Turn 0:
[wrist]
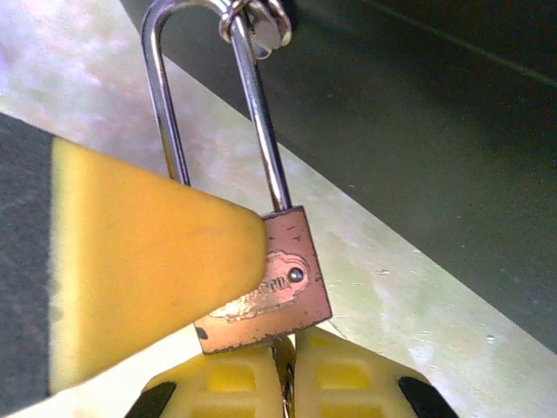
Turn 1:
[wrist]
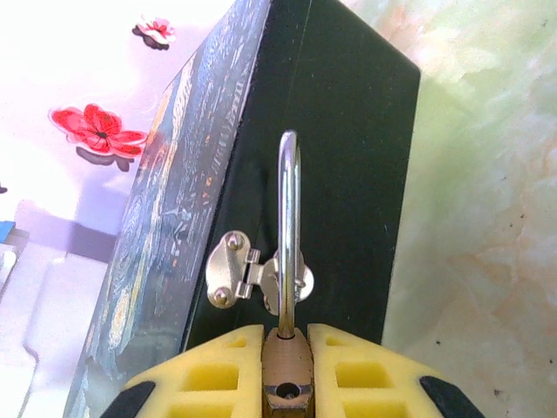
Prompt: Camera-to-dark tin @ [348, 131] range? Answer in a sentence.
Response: That's 13.6 cm.

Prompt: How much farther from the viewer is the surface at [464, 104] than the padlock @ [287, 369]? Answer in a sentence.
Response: It's 6.7 cm farther away.

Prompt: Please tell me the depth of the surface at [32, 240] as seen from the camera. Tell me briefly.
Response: Close to 38.5 cm.

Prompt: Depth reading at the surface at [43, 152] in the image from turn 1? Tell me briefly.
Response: Maybe 45.7 cm.

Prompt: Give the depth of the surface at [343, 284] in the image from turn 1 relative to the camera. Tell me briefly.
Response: Around 13.0 cm.

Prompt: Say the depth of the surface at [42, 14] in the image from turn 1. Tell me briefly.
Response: Approximately 36.5 cm.

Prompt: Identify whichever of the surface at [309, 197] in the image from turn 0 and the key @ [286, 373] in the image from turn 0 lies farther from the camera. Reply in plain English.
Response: Looks like the surface at [309, 197] in the image from turn 0.

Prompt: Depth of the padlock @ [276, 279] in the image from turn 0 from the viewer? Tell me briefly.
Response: Depth: 7.0 cm.

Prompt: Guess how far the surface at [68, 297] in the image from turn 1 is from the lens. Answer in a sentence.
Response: I'd say 35.7 cm.

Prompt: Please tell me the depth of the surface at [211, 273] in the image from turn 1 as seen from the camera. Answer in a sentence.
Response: I'd say 10.0 cm.

